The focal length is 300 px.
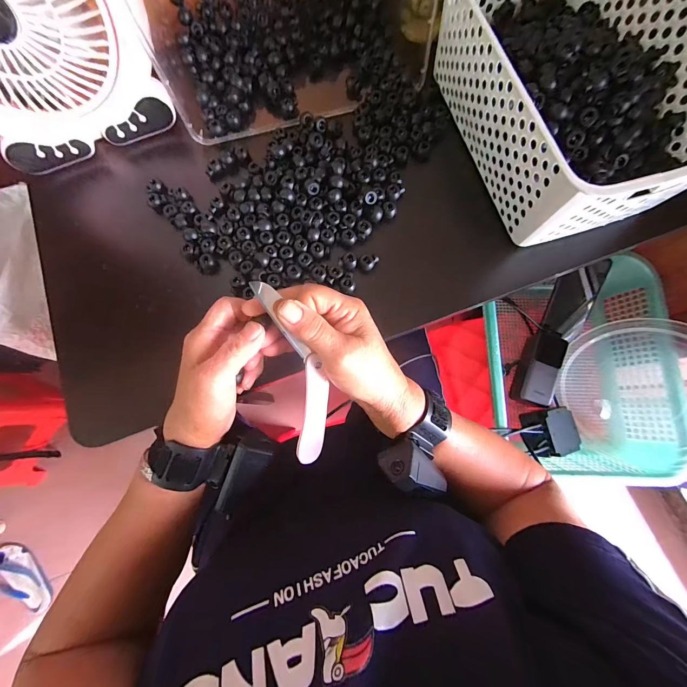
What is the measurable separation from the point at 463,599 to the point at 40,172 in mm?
595

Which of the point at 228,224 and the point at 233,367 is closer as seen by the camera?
the point at 233,367

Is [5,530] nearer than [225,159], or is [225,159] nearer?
[225,159]

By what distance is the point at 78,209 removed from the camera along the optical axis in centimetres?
39.7

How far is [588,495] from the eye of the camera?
1.005 m

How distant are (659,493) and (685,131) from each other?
43.85 inches

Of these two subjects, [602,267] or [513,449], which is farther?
[602,267]

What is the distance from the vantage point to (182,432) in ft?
0.760

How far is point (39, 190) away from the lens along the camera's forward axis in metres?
0.375

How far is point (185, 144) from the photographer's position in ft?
1.317

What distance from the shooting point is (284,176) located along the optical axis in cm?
34.9

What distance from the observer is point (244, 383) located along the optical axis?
274mm

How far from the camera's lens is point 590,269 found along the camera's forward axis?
21.90 inches

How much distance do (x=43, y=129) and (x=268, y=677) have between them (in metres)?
0.544

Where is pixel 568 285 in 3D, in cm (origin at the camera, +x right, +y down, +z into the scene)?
(43.3, -11.1, 58.6)

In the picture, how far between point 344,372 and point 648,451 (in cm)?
61.8

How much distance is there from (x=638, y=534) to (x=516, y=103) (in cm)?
123.8

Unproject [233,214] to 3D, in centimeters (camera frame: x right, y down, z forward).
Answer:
(-12.7, -15.0, 35.4)

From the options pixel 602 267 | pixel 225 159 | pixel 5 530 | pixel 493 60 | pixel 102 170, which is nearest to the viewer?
pixel 493 60

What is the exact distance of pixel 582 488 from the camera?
101.8 centimetres

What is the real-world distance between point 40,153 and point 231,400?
394 millimetres

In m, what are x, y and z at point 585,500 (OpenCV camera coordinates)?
(0.816, 0.528, 1.025)

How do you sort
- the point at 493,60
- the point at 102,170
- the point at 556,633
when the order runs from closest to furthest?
1. the point at 556,633
2. the point at 493,60
3. the point at 102,170
